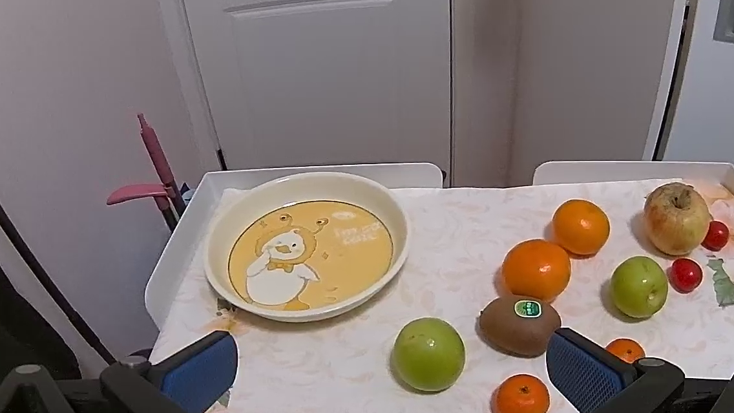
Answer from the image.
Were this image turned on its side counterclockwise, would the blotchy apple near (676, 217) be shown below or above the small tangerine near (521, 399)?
above
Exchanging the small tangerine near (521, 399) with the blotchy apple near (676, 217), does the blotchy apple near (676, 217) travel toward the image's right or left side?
left
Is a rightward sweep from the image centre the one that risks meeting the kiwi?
yes
